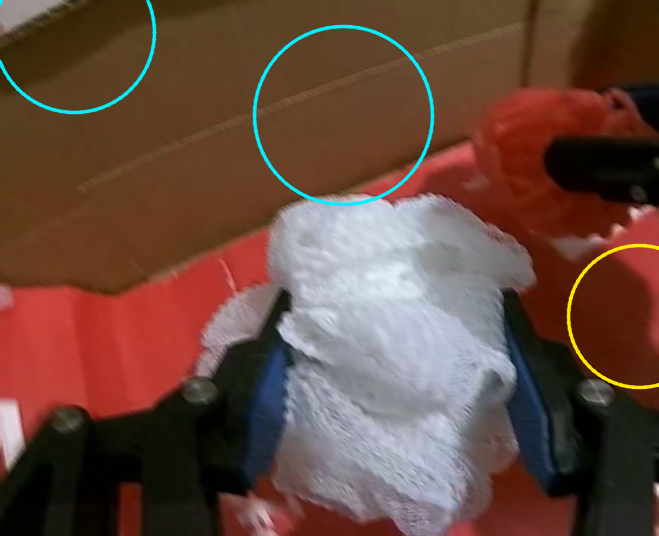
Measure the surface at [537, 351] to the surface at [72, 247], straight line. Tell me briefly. My estimate is 0.180m.
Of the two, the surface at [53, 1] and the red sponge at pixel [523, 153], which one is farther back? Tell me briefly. The surface at [53, 1] is the more distant one.
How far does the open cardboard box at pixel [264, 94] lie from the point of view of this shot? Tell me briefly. It's about 0.160m away.
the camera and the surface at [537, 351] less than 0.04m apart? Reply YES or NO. NO.
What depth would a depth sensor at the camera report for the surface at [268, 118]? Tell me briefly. 0.170m, roughly.
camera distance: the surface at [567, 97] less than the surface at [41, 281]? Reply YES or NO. YES.
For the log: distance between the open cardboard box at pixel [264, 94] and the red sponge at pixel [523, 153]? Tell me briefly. The distance is about 0.096m.
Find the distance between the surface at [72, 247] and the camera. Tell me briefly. 0.180m or so.
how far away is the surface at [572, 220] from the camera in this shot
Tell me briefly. 0.146m or so.
